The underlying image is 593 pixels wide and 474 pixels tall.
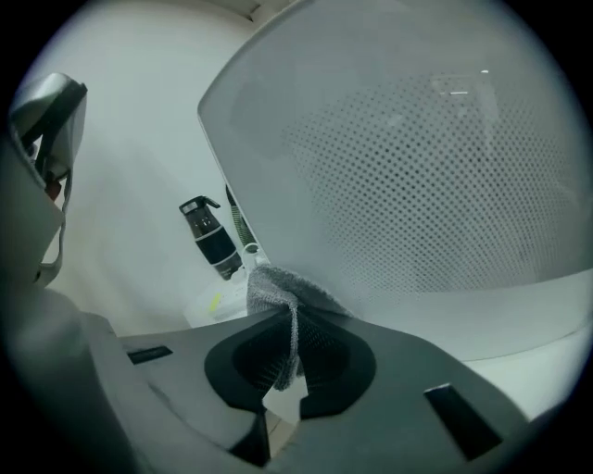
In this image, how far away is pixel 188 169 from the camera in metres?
0.45

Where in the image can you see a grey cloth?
(277, 289)

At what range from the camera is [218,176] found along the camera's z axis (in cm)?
55.3

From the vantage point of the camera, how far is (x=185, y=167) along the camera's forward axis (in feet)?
1.44

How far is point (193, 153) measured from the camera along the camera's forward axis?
0.46 meters

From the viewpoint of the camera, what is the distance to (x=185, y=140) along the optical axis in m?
0.42

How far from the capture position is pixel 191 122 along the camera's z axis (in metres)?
0.43

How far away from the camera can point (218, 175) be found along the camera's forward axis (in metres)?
0.55
